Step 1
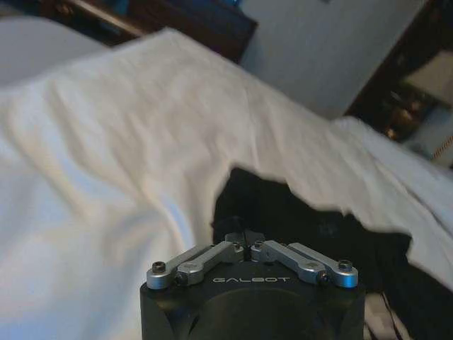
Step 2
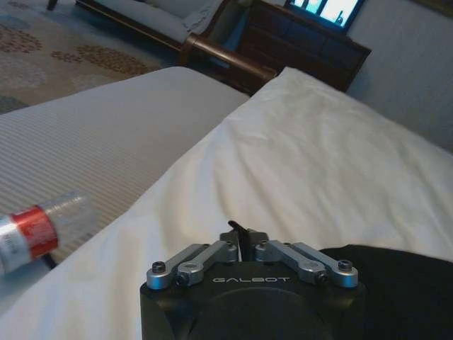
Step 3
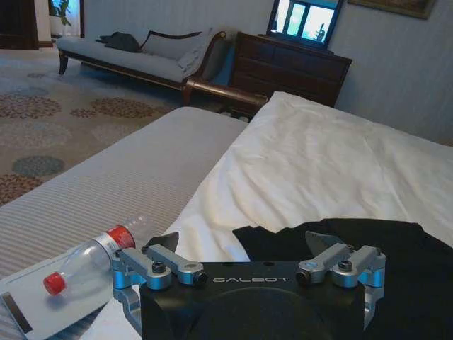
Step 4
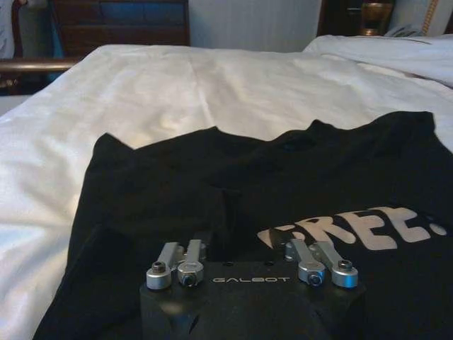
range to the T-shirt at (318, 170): 33.3 cm
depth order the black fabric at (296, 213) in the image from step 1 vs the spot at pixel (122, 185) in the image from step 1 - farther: the black fabric at (296, 213) in the image from step 1
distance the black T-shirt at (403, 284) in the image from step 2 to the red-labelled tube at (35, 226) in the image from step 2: 42.4 cm
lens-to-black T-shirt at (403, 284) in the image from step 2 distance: 30.7 cm
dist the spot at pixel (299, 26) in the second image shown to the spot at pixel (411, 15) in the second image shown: 113.5 cm
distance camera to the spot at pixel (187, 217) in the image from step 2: 28.8 cm
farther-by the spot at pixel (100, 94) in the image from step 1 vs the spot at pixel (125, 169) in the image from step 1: 11.2 cm
